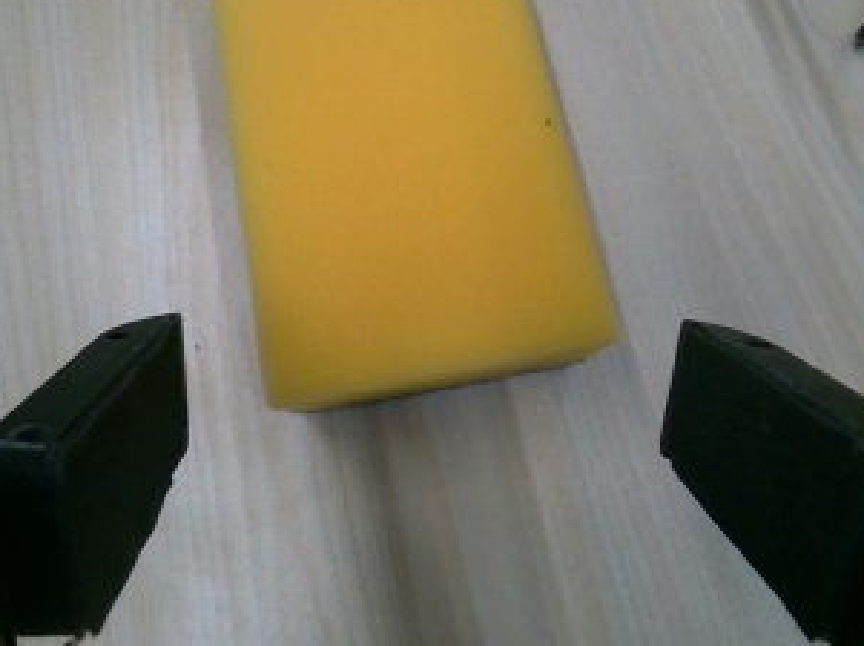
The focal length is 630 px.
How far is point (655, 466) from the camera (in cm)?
14.5
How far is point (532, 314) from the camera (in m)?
0.121
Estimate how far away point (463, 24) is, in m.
0.134
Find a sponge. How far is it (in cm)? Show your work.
Position in the image: (409, 173)
Endpoints: (240, 187), (567, 142)
Size in the image = sqrt((567 - 240)^2 + (187 - 142)^2) = 330 px
Real size: about 6.8 cm
Depth = focal length * real size / size in the image = 630 * 6.8 / 330 = 13.0 cm
